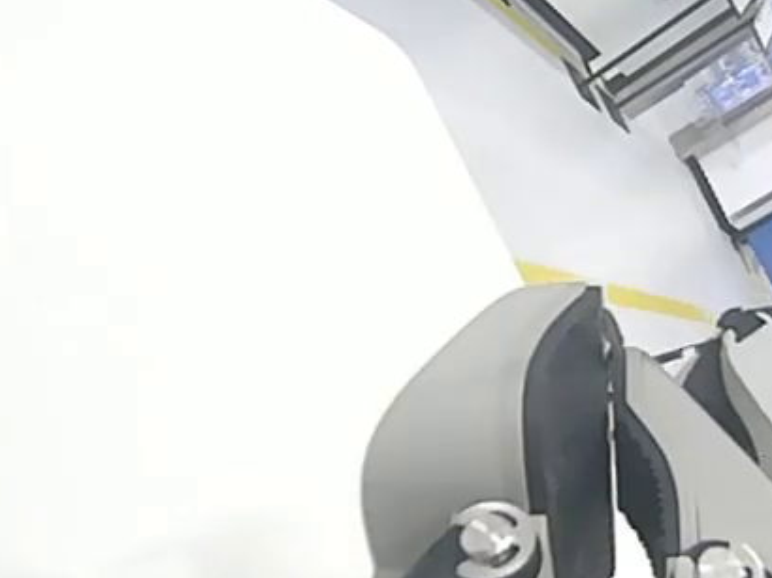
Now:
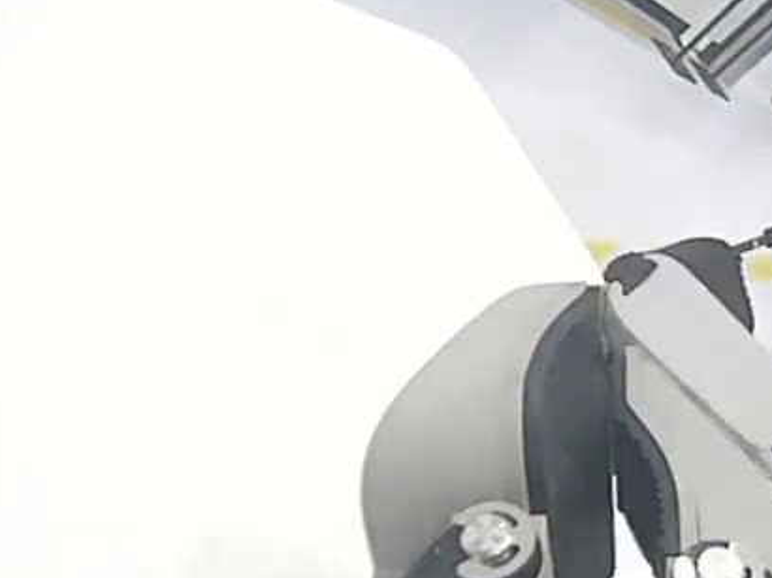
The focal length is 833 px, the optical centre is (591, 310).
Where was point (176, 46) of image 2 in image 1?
[135, 0]
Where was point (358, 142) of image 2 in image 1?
[305, 127]
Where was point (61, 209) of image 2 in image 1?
[10, 156]
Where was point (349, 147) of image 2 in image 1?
[296, 131]
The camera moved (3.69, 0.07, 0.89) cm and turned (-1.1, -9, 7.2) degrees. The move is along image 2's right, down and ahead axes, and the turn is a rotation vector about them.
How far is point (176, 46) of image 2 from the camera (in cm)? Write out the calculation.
Same point in image 1: (135, 0)
Lens distortion: small
Without the rotation = (135, 0) rotated by (1.1, 9, -7.2) degrees = (257, 53)
Shift in x = 257 - 176 = 81 px
Pixels from centre = 257 - 591 = -334 px
Depth = (focal length × move right - pixels from centre × move ahead) / shift = (833 × 3.69 - (-334) × 0.89) / 81 = (3073.77 - (-297.26)) / 81 = 3371.03 / 81 = 41.6 cm
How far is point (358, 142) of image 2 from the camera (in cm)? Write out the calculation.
Same point in image 1: (305, 127)
Lens distortion: small
Without the rotation = (305, 127) rotated by (1.1, 9, -7.2) degrees = (423, 146)
Shift in x = 423 - 358 = 65 px
Pixels from centre = 423 - 591 = -168 px
Depth = (focal length × move right - pixels from centre × move ahead) / shift = (833 × 3.69 - (-168) × 0.89) / 65 = (3073.77 - (-149.52)) / 65 = 3223.29 / 65 = 49.6 cm
